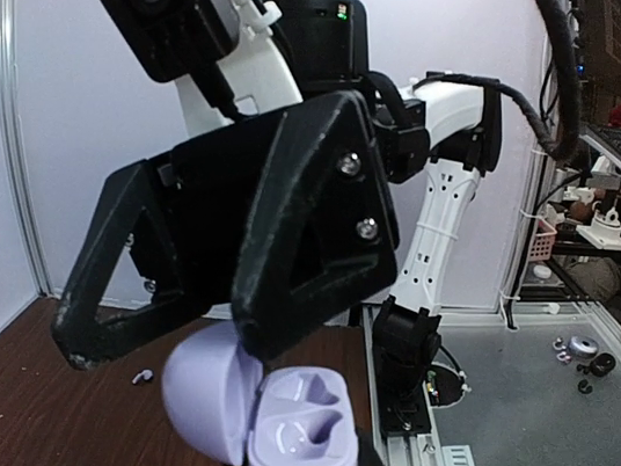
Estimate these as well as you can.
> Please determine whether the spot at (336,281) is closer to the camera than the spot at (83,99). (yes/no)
Yes
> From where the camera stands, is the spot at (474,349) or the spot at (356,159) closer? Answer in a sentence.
From the camera's viewpoint, the closer of the spot at (474,349) and the spot at (356,159) is the spot at (356,159).
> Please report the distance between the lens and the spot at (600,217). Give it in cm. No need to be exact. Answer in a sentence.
Judging by eye, the spot at (600,217) is 103 cm from the camera.
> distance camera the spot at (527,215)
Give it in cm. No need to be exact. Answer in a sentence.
The depth at the spot at (527,215) is 63 cm.
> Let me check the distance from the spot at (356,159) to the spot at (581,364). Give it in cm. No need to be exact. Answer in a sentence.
Going straight from the spot at (356,159) to the spot at (581,364) covers 68 cm.
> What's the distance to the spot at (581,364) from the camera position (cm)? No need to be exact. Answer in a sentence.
The distance from the camera to the spot at (581,364) is 55 cm.
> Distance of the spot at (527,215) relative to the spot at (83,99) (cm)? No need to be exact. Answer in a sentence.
Measured point to point, the spot at (83,99) and the spot at (527,215) are 84 cm apart.
